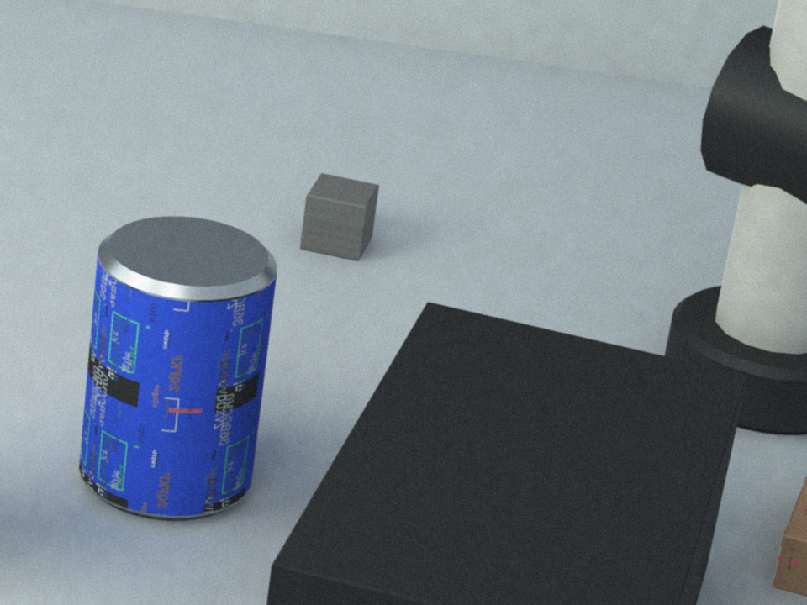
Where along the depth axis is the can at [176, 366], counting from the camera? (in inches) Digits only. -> 41.4
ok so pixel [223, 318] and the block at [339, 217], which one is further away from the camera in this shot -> block at [339, 217]
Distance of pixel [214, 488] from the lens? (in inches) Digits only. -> 42.7
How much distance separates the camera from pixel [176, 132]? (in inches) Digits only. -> 57.5
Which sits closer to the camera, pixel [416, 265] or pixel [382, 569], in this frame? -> pixel [382, 569]
